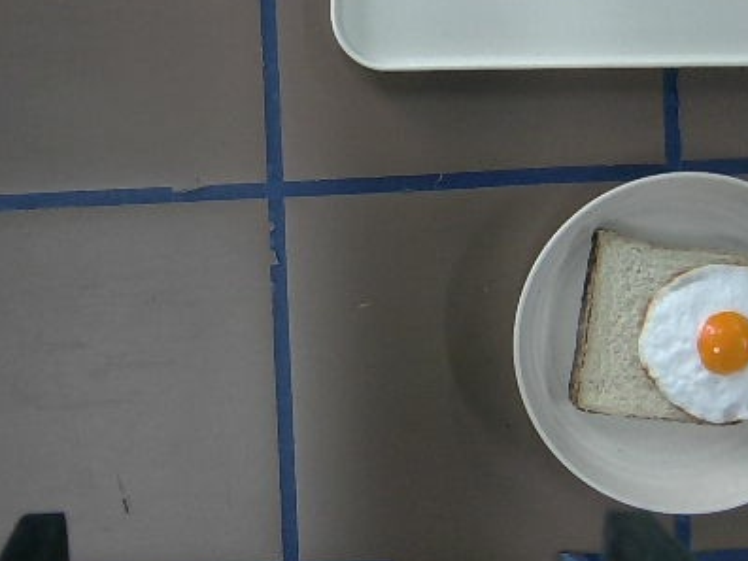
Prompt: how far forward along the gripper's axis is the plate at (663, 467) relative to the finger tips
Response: Estimated 353 mm.

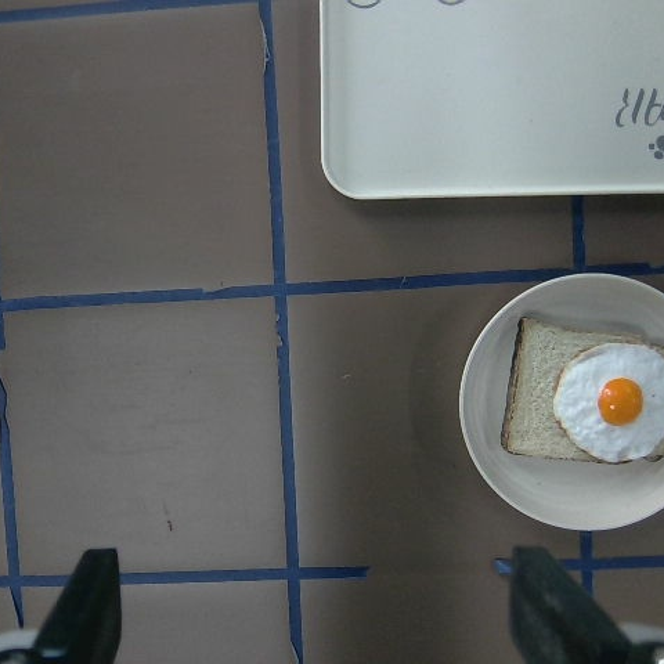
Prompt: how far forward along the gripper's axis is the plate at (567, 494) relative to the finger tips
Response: Estimated 343 mm.

